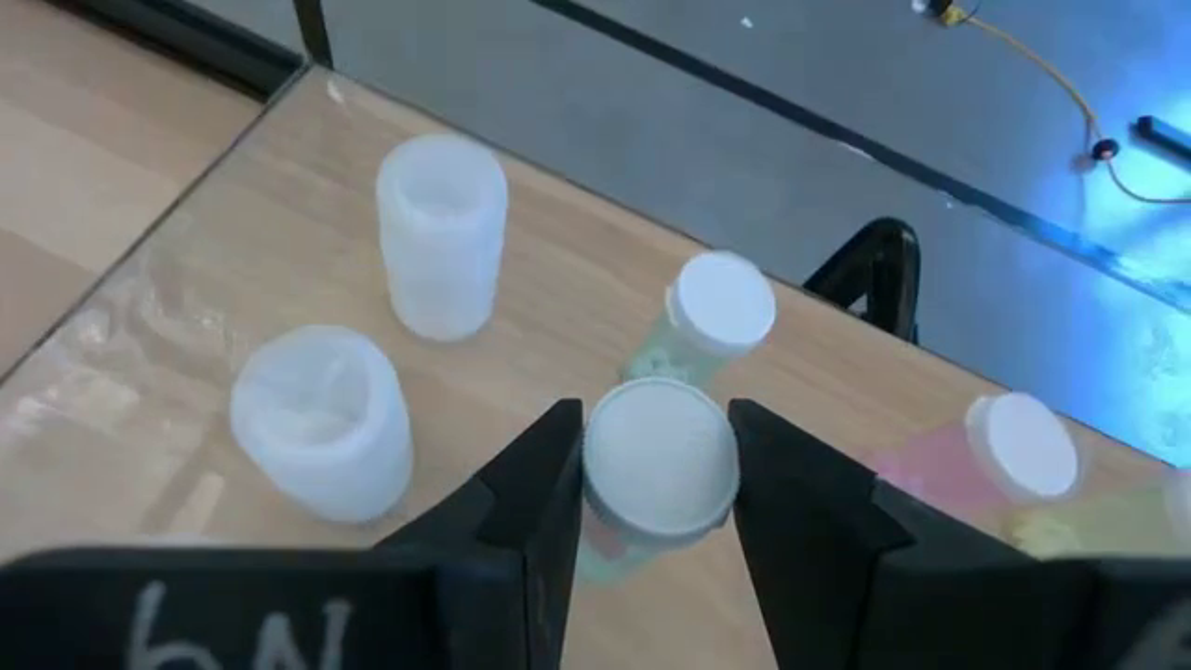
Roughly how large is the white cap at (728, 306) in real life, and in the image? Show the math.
True size ≈ 2.5 cm
Edges: (683, 269), (763, 335)
Size in the image = sqrt((763 - 683)^2 + (335 - 269)^2) = 104 px
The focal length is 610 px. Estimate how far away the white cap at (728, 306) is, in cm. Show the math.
Distance from the camera = focal length * true size / size in the image = 610 * 2.5 / 104 = 14.7 cm
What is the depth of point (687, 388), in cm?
10.1
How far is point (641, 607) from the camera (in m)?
0.17
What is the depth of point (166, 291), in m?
0.18
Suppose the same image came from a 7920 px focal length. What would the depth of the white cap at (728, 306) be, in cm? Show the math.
Distance from the camera = focal length * true size / size in the image = 7920 * 2.5 / 104 = 190.4 cm
